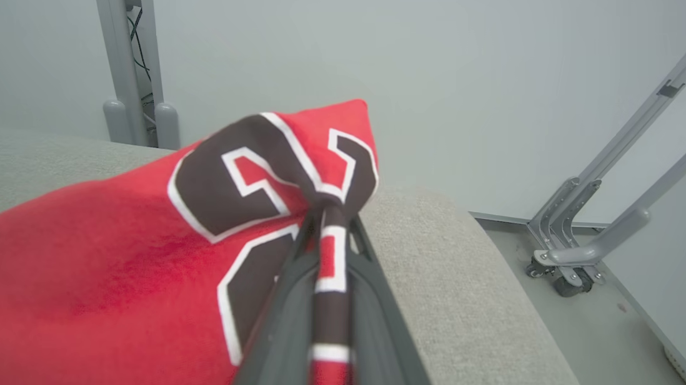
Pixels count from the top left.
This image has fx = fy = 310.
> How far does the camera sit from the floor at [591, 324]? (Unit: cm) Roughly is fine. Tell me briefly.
68 cm or so.
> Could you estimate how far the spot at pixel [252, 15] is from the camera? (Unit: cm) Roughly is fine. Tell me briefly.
Depth: 49 cm.
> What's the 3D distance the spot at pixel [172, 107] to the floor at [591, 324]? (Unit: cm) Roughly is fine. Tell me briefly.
It's about 103 cm.
